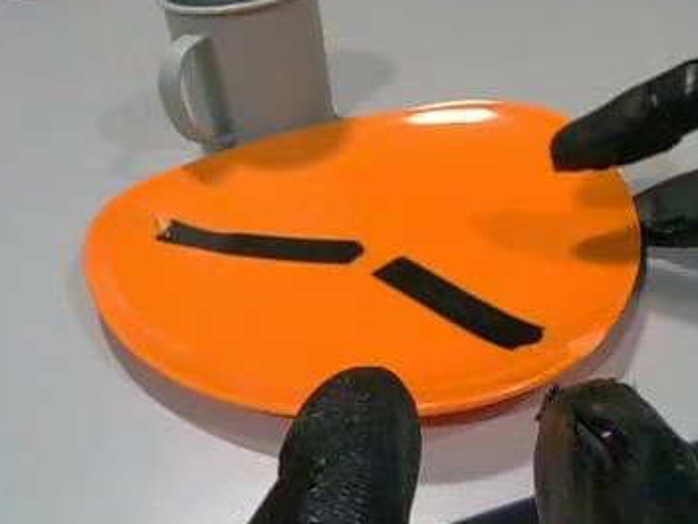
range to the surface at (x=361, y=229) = 37 cm.
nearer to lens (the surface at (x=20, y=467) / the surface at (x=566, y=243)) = The surface at (x=20, y=467).
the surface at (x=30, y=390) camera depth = 32 cm.
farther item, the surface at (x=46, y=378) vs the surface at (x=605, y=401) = The surface at (x=46, y=378).
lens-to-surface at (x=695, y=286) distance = 31 cm.
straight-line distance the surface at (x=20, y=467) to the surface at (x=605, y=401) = 25 cm.
